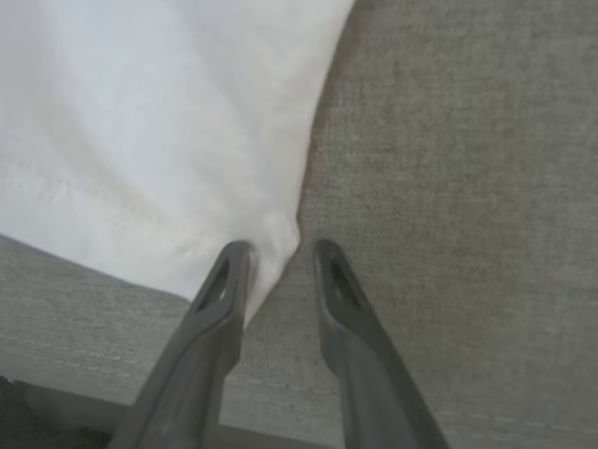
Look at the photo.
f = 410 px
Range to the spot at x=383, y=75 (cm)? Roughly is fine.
About 8 cm.
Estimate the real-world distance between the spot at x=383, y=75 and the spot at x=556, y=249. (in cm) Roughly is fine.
About 5 cm.
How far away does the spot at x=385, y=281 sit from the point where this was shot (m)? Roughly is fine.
About 0.10 m.
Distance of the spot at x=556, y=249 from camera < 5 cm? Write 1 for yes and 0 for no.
0
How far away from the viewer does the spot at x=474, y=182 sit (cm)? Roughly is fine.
About 9 cm.
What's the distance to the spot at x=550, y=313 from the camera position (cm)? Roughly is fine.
About 9 cm.
